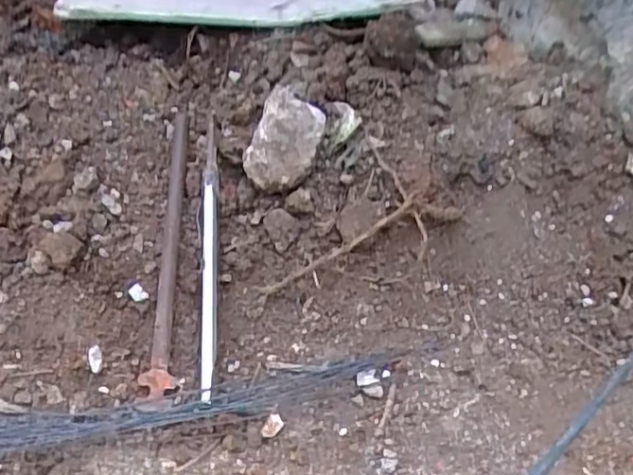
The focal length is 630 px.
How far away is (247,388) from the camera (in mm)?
797

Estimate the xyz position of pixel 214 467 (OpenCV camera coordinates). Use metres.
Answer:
(-0.118, 0.266, 0.720)

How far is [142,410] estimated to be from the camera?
2.504 feet

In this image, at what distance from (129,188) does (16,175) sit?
15.4 centimetres

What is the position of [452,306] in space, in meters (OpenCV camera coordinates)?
(0.191, 0.096, 0.896)

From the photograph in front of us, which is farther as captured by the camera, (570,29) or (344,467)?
(570,29)

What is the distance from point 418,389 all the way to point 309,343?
16.0 cm

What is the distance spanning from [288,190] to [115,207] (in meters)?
0.241

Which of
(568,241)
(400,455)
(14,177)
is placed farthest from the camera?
(568,241)

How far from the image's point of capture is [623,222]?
3.106 ft

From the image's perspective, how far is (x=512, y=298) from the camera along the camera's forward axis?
91.0 centimetres

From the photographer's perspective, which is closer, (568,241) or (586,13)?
(568,241)

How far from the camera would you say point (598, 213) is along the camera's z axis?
95.2cm

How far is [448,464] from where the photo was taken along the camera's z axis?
715 mm

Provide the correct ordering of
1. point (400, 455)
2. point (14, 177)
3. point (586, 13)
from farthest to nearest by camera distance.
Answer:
point (586, 13) > point (14, 177) > point (400, 455)

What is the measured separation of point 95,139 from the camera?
90.8 cm

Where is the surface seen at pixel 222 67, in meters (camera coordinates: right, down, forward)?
(-0.157, -0.285, 1.048)

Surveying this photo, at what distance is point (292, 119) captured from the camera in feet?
3.036

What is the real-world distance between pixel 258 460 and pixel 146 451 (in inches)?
5.43

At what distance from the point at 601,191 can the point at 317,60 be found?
46.5 centimetres

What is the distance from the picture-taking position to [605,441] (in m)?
0.757

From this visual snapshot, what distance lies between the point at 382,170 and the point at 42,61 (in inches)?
21.36

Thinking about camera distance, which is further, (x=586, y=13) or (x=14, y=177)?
(x=586, y=13)
